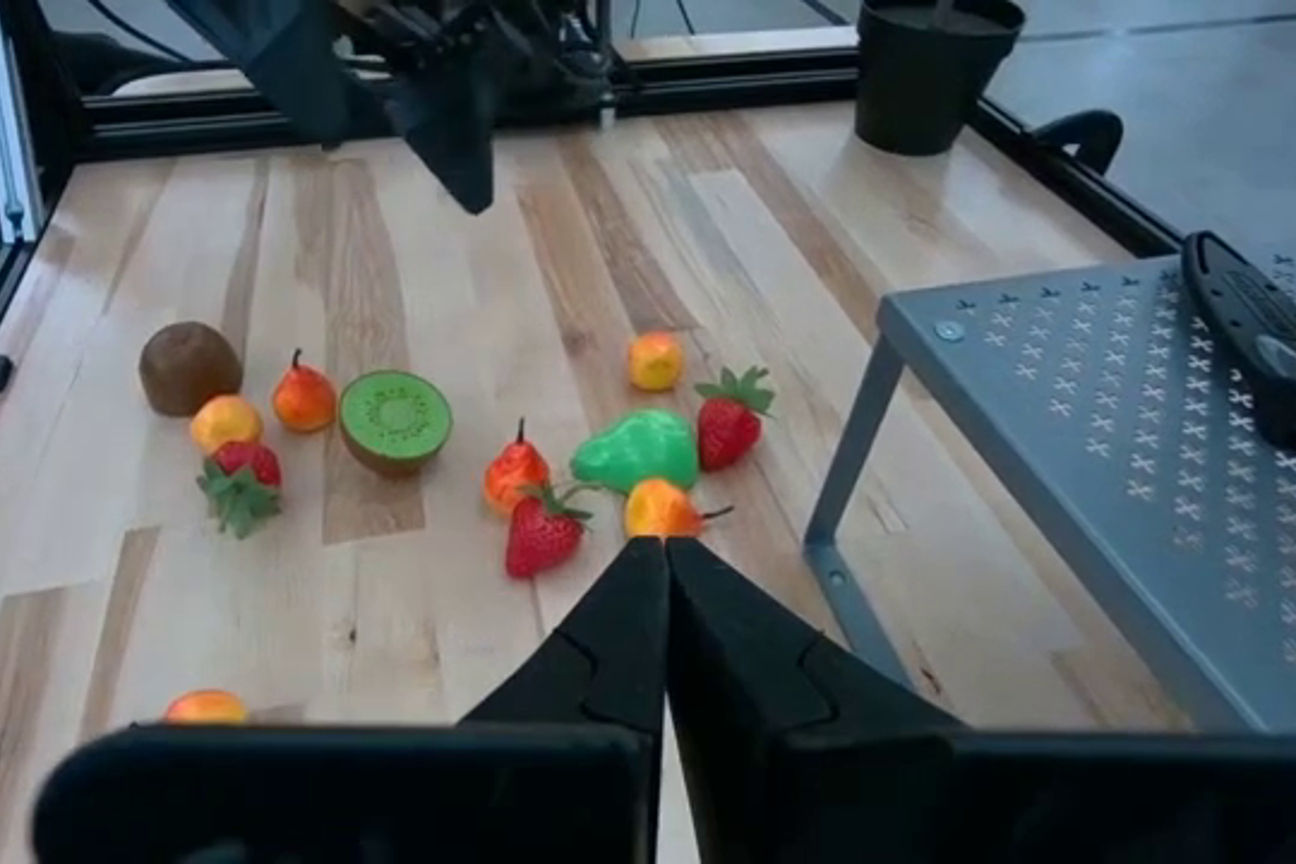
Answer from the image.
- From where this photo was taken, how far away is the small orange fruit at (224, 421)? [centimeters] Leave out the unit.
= 36.5
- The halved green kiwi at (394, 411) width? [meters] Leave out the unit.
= 0.050
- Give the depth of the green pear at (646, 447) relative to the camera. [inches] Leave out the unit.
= 14.5
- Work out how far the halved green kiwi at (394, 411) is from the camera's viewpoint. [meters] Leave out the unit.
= 0.362
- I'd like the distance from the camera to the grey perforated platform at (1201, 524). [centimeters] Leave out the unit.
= 19.2
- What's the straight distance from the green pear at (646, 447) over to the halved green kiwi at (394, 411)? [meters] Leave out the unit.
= 0.119
